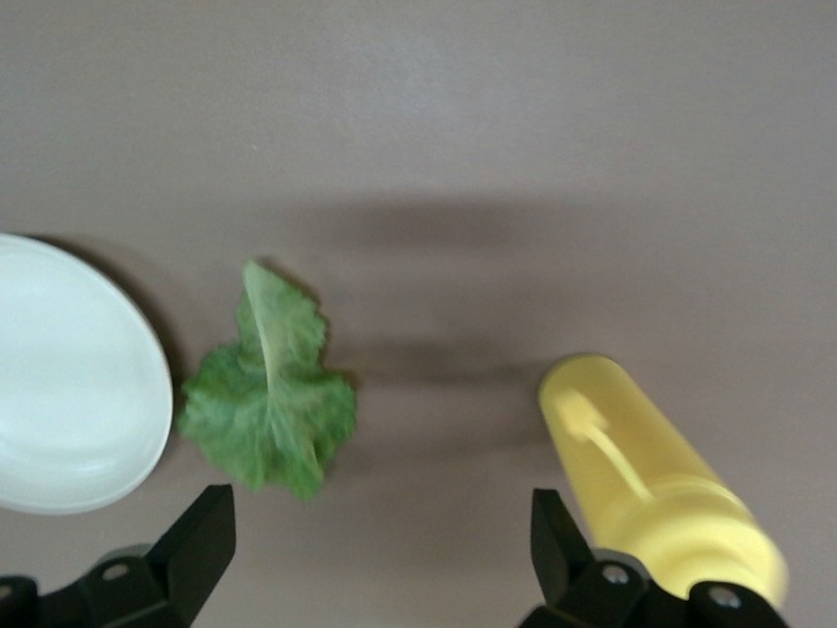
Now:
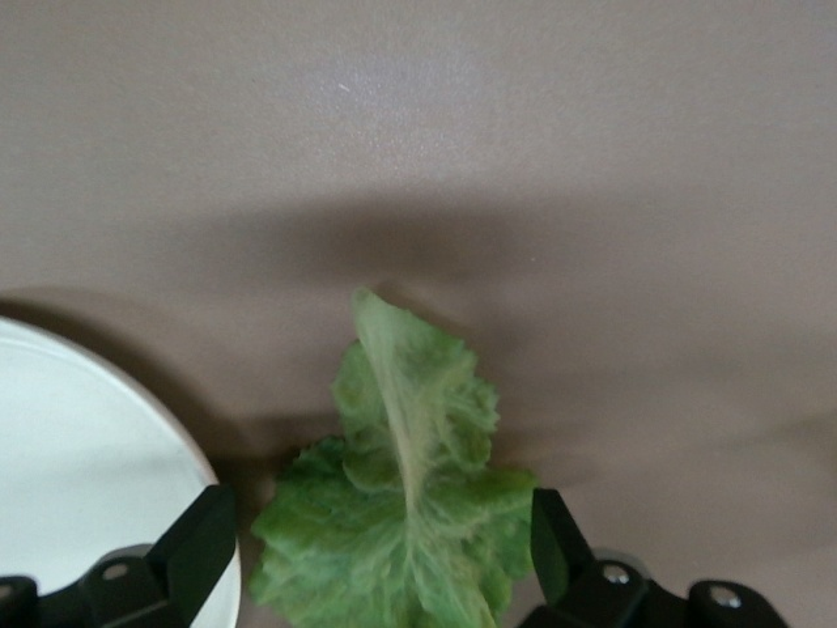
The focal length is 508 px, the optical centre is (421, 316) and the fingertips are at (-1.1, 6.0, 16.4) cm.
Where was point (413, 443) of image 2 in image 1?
[271, 345]
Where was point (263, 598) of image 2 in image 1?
[185, 431]
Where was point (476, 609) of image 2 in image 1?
[305, 449]
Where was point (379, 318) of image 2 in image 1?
[253, 274]
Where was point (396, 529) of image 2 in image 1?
[262, 394]
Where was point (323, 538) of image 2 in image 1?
[221, 394]
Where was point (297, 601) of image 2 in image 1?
[206, 436]
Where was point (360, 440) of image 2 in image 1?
[249, 342]
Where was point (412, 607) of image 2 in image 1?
[272, 448]
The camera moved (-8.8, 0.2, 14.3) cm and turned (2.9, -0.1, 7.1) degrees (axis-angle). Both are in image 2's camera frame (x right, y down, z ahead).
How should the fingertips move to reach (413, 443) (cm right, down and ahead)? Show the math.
Match in image 1: (271, 345)
Lens distortion: small
Corrected for the turn = (271, 345) rotated by (-2.9, 0.1, -7.1) degrees = (278, 389)
Parallax in x = 278 - 413 = -135 px
Pixels from centre = 278 - 421 = -143 px
Depth = (focal length * move right - pixels from centre * move ahead) / parallax = (508 * (-8.8) - (-143) * 14.3) / (-135) = (-4470.4 - (-2044.9)) / (-135) = -2425.5 / (-135) = 18.0 cm
Right of the camera = (x - centre x) * depth / focal length = (413 - 421) * 18.0 / 508 = -0.3 cm
Down from the camera = (y - centre y) * depth / focal length = (443 - 316) * 18.0 / 508 = 4.5 cm
Offset = (right, down, depth) - fingertips = (-0.3, 4.5, 18.0) - (-1.1, 6.0, 16.4) = (0.8, -1.5, 1.6) cm
Would closing now pinch that exact spot? no
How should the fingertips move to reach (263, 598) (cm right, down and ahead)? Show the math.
Match in image 1: (185, 431)
Lens distortion: small
Corrected for the turn = (185, 431) rotated by (-2.9, 0.1, -7.1) degrees = (201, 487)
Parallax in y = 487 - 598 = -111 px
Pixels from centre = 487 - 316 = 171 px
Depth = (focal length * move down - pixels from centre * move ahead) / parallax = (508 * 0.2 - 171 * 14.3) / (-111) = (101.6 - 2445.3) / (-111) = -2343.7 / (-111) = 21.1 cm
Right of the camera: about -6.7 cm
Down from the camera: about 11.8 cm
Offset = (right, down, depth) - fingertips = (-6.7, 11.8, 21.1) - (-1.1, 6.0, 16.4) = (-5.6, 5.8, 4.7) cm
Would closing now pinch that exact spot? no
